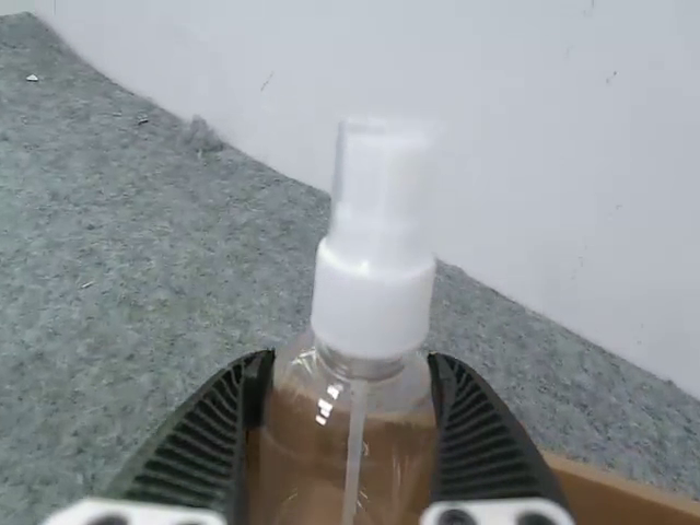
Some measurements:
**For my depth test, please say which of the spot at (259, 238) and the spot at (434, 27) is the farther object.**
The spot at (259, 238)

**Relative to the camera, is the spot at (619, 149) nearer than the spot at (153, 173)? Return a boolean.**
True

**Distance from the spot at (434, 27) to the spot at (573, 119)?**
About 0.091 m

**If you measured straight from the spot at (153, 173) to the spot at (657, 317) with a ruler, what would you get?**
About 0.334 m

